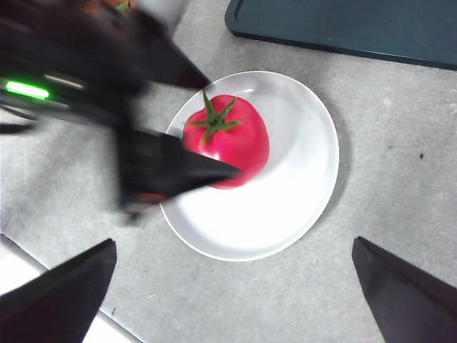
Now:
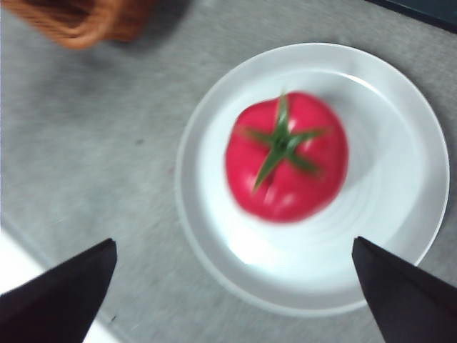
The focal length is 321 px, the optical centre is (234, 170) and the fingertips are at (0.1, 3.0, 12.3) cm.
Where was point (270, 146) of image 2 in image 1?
[207, 126]
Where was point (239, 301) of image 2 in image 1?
[211, 270]
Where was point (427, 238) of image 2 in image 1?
[331, 188]
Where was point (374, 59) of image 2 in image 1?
[276, 74]
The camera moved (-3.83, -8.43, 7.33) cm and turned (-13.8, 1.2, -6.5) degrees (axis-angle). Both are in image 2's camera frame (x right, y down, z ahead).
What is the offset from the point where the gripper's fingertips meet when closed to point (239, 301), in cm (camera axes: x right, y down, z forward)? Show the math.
In image 1: (211, 270)
Lens distortion: small
Corrected for the turn = (211, 270) rotated by (13.8, -1.2, 6.5) degrees = (199, 186)
Parallax in y = 186 - 301 = -115 px
Pixels from centre = 186 - 170 = 16 px
Depth = (focal length · move down - pixels from centre · move ahead) / parallax = (321 · (-8.43) - 16 · 7.33) / (-115) = (-2706.03 - 117.28) / (-115) = -2823.31 / (-115) = 24.6 cm
Right of the camera = (x - centre x) · depth / focal length = (239 - 234) · 24.6 / 321 = 0.4 cm
Down from the camera = (y - centre y) · depth / focal length = (301 - 170) · 24.6 / 321 = 10.0 cm
From the fingertips = (right, down, depth) - fingertips = (0.4, 10.0, 24.6) - (0.1, 3.0, 12.3) = (0.3, 7.0, 12.3) cm
Between the fingers? no
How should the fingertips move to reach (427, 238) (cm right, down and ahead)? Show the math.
In image 1: (331, 188)
Lens distortion: small
Corrected for the turn = (331, 188) rotated by (13.8, -1.2, 6.5) degrees = (327, 121)
Parallax in y = 121 - 238 = -117 px
Pixels from centre = 121 - 170 = -49 px
Depth = (focal length · move down - pixels from centre · move ahead) / parallax = (321 · (-8.43) - (-49) · 7.33) / (-117) = (-2706.03 - (-359.17)) / (-117) = -2346.86 / (-117) = 20.1 cm
Right of the camera = (x - centre x) · depth / focal length = (427 - 234) · 20.1 / 321 = 12.1 cm
Down from the camera = (y - centre y) · depth / focal length = (238 - 170) · 20.1 / 321 = 4.3 cm
From the fingertips = (right, down, depth) - fingertips = (12.1, 4.3, 20.1) - (0.1, 3.0, 12.3) = (12.0, 1.3, 7.8) cm
Between the fingers? no
